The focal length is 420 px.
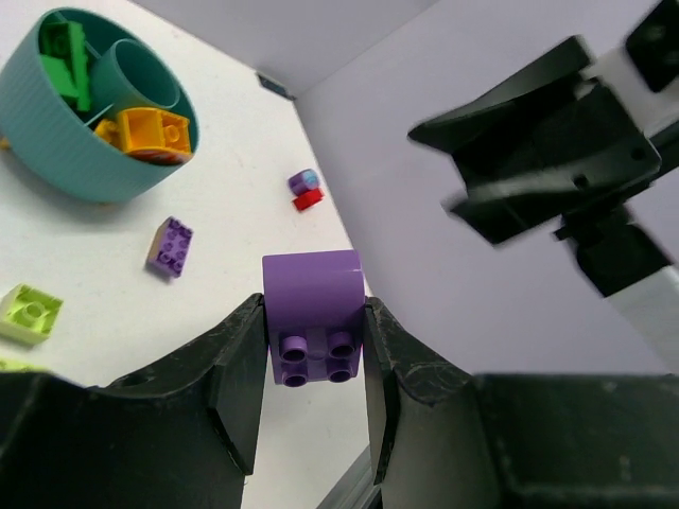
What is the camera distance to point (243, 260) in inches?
21.66

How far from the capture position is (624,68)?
0.253 m

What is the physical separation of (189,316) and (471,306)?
1.882 ft

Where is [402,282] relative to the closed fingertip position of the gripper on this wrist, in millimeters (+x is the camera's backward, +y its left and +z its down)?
(-727, -154, 34)

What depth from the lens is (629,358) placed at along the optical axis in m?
0.714

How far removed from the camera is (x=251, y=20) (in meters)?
0.685

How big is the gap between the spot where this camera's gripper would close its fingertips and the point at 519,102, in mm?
195

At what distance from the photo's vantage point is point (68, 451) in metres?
0.042

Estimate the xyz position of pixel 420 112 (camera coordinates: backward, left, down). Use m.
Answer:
(-0.842, -0.180, -0.295)

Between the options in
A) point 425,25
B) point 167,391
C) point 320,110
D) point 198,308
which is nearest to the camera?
point 167,391

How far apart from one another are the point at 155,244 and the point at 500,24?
73.4cm

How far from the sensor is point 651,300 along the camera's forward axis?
34.9cm

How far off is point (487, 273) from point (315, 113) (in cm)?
51.3

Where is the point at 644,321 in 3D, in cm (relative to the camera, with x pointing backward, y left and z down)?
(-36.3, -27.6, 5.6)

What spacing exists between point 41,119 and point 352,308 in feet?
0.997

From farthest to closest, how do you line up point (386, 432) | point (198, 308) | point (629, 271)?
point (198, 308) > point (629, 271) > point (386, 432)

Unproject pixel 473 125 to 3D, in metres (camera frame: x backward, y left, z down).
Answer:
(-0.259, -0.089, -0.083)

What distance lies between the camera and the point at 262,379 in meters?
0.133

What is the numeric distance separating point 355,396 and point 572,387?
0.653m

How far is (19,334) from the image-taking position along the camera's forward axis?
0.289 m

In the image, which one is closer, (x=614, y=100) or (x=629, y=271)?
(x=614, y=100)

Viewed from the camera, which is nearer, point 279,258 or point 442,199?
point 279,258

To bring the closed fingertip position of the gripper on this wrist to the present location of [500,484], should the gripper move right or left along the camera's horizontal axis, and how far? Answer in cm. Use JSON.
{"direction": "right", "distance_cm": 2.0}

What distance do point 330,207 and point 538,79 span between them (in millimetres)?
622

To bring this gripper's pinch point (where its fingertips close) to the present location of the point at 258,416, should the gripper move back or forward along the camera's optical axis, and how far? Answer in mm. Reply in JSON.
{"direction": "back", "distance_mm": 21}

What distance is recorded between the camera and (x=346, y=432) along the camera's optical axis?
591 millimetres

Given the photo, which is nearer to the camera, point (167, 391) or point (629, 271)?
point (167, 391)
